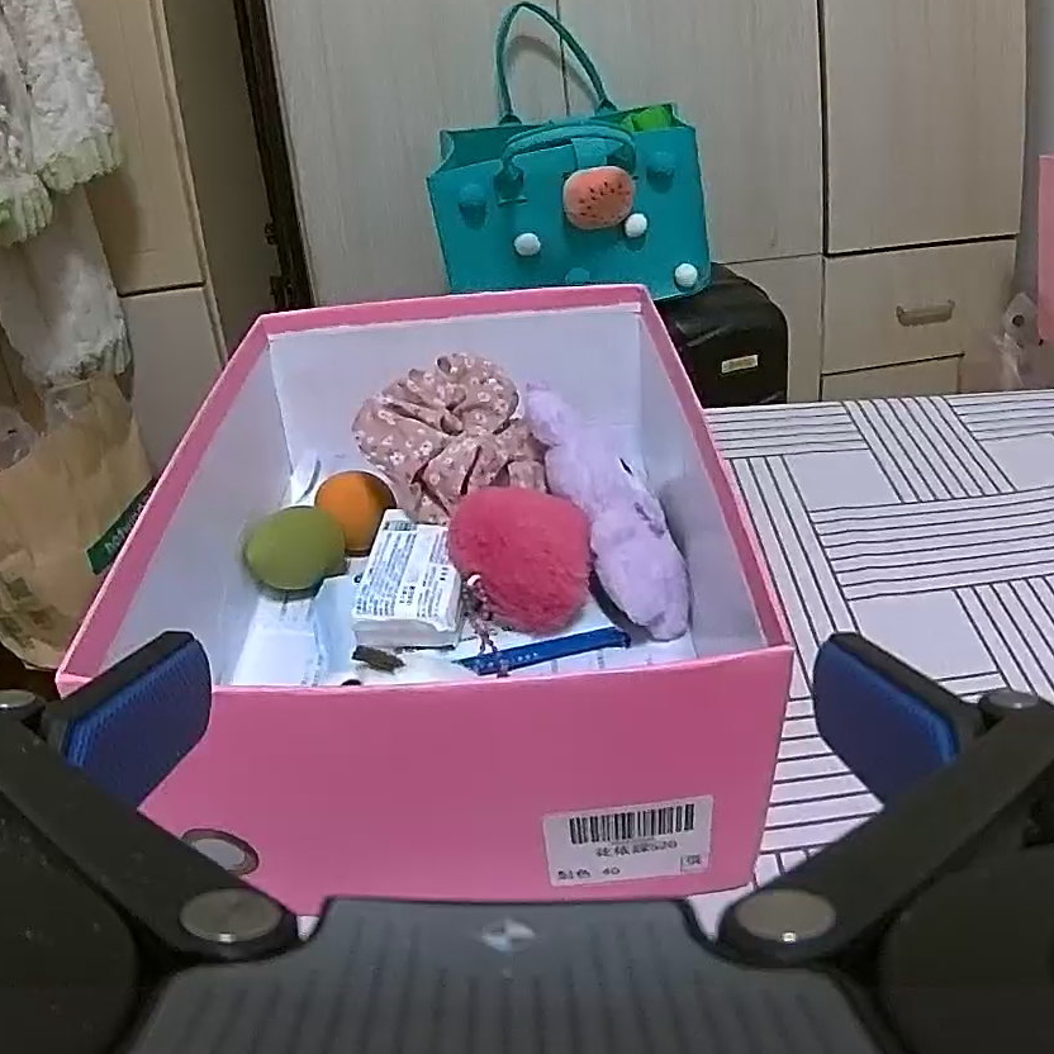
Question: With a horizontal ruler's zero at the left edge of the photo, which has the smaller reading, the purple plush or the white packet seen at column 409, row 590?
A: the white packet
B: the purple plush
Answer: A

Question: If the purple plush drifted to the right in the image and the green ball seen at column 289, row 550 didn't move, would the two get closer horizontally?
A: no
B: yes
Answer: A

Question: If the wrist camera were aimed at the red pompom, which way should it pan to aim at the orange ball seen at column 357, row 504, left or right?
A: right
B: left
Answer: B

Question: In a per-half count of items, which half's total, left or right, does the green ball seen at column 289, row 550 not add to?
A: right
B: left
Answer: A

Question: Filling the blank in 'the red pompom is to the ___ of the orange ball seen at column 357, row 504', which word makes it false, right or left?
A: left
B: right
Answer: A

